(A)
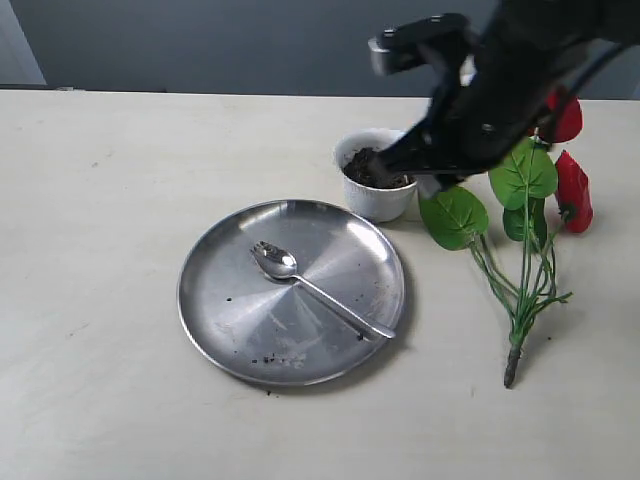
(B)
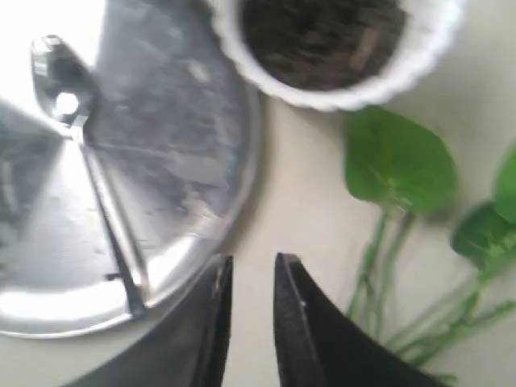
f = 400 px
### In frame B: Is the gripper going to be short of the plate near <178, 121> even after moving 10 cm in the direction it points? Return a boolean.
true

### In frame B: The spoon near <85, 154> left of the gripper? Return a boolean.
true

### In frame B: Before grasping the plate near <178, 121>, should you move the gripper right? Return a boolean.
false

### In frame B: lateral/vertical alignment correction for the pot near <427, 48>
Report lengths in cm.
right: 9, up: 6

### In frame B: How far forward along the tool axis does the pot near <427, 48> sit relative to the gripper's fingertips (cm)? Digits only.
11

